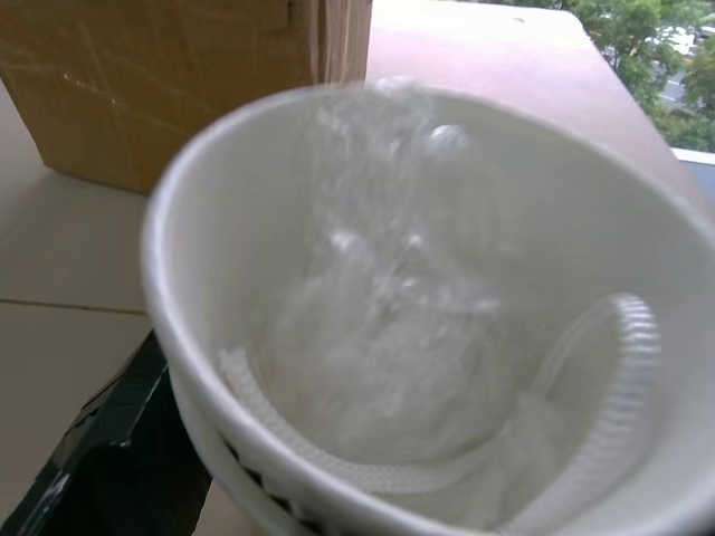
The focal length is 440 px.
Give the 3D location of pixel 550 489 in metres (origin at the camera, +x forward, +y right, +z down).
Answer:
(0.068, 0.031, 0.035)

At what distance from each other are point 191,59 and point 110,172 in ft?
0.302

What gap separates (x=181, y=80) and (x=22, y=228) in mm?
115

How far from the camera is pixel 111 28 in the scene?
153 mm

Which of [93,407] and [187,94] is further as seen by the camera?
[187,94]

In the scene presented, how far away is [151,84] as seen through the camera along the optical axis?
166mm

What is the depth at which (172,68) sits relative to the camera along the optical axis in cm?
15.7

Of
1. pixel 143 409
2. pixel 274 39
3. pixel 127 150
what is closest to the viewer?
pixel 143 409

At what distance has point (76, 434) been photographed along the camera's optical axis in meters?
0.055

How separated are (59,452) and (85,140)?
0.625 feet

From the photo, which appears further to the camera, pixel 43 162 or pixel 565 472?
pixel 43 162

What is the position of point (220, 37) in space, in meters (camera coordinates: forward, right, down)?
(0.140, -0.042, -0.073)

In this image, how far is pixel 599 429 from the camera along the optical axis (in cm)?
7.0

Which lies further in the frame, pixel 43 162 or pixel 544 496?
pixel 43 162

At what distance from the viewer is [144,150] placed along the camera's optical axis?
19.4 centimetres

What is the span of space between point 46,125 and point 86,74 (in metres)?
0.048

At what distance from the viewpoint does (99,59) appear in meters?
0.166

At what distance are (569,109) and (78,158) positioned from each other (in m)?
0.322

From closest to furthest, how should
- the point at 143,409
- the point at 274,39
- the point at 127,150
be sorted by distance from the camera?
the point at 143,409 → the point at 274,39 → the point at 127,150

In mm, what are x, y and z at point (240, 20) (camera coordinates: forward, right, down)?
(133, -34, -75)

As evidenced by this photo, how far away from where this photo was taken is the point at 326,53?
15.0 cm

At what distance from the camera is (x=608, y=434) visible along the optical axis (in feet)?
0.226

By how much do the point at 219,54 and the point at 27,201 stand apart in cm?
14.6
